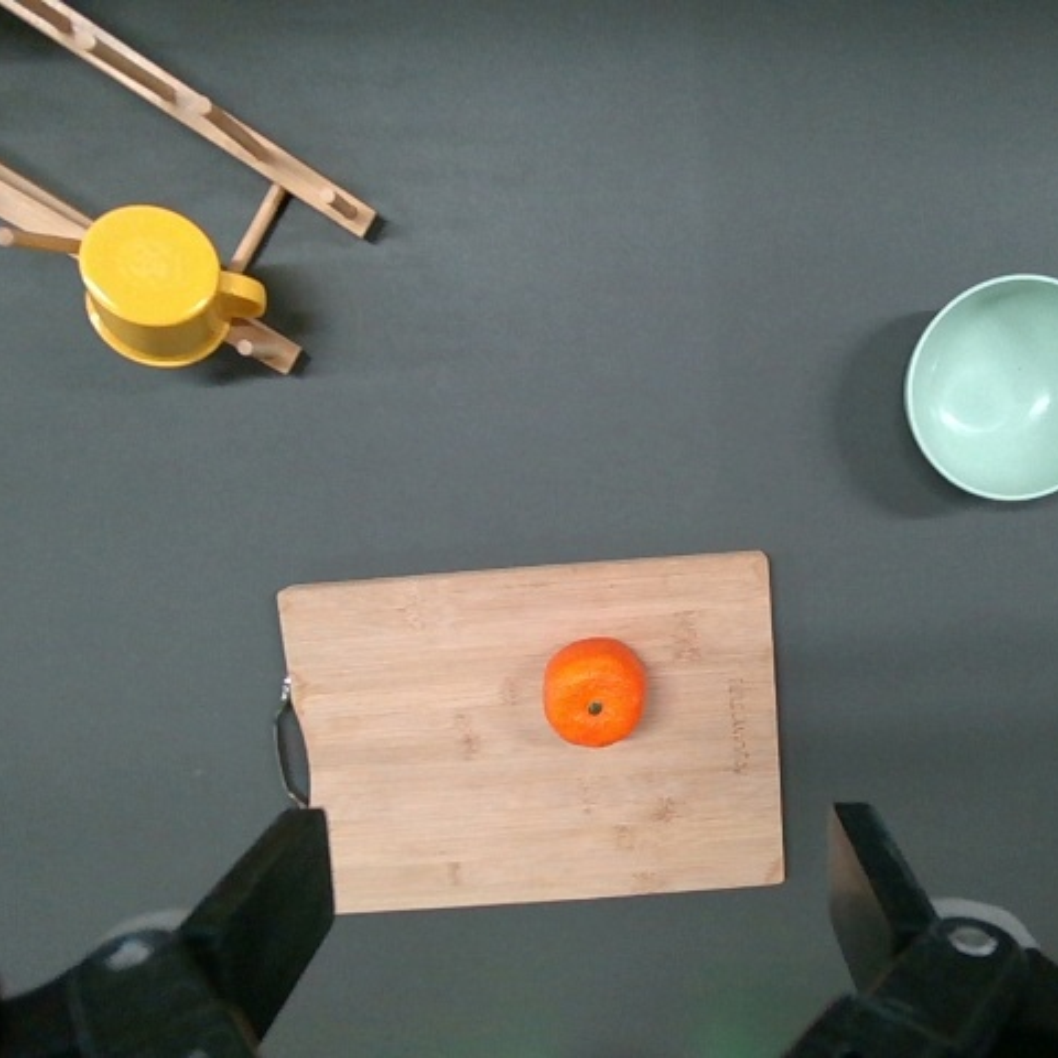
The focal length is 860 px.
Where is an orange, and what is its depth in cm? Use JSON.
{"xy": [594, 682], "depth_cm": 52.6}
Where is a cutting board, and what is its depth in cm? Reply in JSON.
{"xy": [461, 805], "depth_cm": 59.7}
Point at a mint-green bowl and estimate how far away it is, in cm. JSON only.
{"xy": [1019, 373], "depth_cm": 55.0}
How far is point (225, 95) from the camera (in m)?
0.54
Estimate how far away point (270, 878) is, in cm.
12.6
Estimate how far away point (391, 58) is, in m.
0.54
